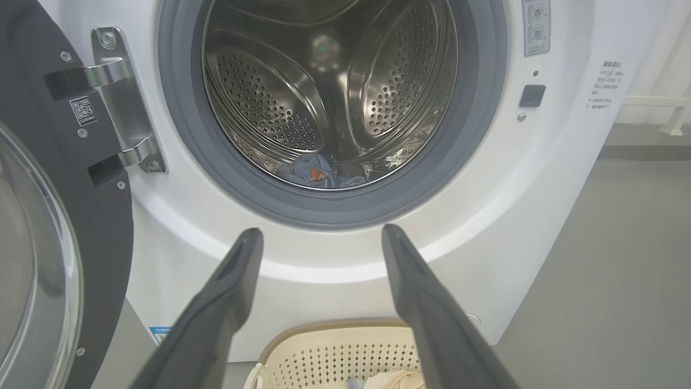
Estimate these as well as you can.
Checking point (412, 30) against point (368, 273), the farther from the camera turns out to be point (412, 30).
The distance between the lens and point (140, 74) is 10.0 in.
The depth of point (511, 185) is 14.0 in.
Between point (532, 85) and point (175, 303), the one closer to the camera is point (532, 85).
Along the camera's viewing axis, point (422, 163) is 14.8 in out.
